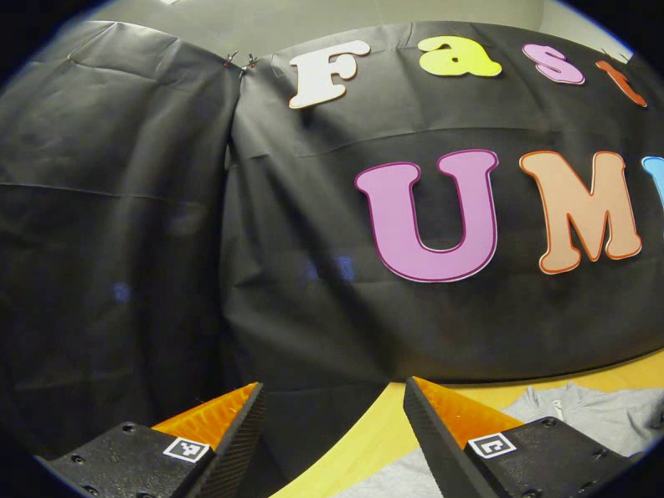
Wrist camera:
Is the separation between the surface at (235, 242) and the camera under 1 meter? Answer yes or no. Yes
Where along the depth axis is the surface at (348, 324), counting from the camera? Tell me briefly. About 0.670 meters from the camera.
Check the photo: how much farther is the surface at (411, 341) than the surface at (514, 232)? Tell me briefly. Approximately 0.117 meters.
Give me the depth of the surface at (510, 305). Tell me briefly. About 0.498 meters from the camera.
